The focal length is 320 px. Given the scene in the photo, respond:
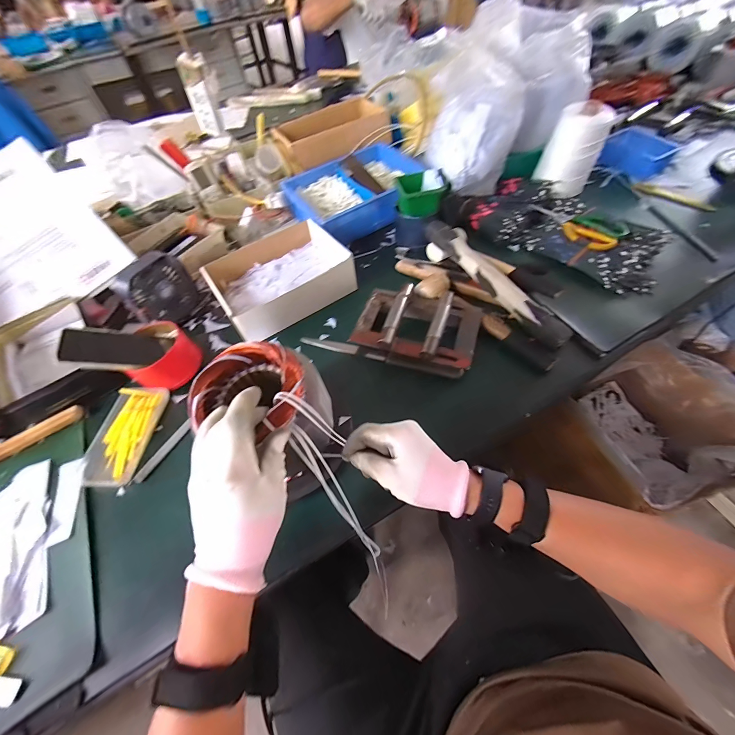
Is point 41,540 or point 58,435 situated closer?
point 41,540

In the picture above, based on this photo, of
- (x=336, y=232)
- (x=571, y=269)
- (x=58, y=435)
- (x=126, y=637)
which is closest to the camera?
(x=126, y=637)

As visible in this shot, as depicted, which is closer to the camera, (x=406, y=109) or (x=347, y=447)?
(x=347, y=447)

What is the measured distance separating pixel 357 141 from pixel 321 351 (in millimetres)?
610

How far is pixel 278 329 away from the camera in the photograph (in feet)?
1.896

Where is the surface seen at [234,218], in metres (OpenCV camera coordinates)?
(-0.335, -0.376, 0.812)

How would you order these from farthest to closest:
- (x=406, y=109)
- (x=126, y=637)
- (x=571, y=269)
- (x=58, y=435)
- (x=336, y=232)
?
(x=406, y=109)
(x=336, y=232)
(x=571, y=269)
(x=58, y=435)
(x=126, y=637)

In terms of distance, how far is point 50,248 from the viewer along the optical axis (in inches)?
23.41

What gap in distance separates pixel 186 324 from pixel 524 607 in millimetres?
719

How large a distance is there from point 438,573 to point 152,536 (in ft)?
2.765

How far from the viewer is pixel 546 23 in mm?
710

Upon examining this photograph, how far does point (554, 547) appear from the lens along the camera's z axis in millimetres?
331

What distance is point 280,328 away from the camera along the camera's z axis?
580 millimetres

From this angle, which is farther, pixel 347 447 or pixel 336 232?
pixel 336 232

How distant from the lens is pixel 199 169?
0.764 metres

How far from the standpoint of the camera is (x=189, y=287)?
2.136ft

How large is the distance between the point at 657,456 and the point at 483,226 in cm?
81.3

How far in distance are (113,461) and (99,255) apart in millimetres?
403

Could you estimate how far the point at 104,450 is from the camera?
47.1 cm

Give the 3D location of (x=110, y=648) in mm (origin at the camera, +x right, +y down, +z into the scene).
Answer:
(-278, 304, 349)

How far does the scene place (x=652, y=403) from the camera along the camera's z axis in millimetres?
924

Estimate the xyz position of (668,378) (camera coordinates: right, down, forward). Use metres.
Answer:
(0.827, 0.031, 0.885)
